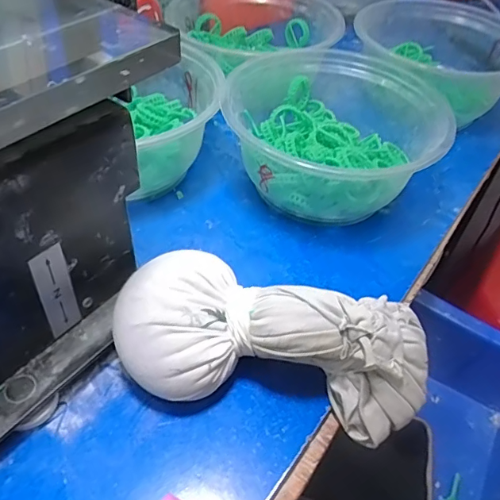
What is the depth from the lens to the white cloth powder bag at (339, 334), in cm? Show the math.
Opposite edges: (114, 308), (427, 385)
Physical size across the line of sight: about 14.4 cm
Size in the image = sqrt((427 - 114)^2 + (385 - 308)^2) = 322 px
Focal length: about 480 px
Depth = focal length * physical size / size in the image = 480 * 14.4 / 322 = 21.5 cm
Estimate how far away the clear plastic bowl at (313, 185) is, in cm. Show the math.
Opposite edges: (225, 120), (456, 120)
Physical size across the line of sight: about 14.8 cm
Size in the image = 456 - 225 = 231 px
Depth = focal length * physical size / size in the image = 480 * 14.8 / 231 = 30.8 cm
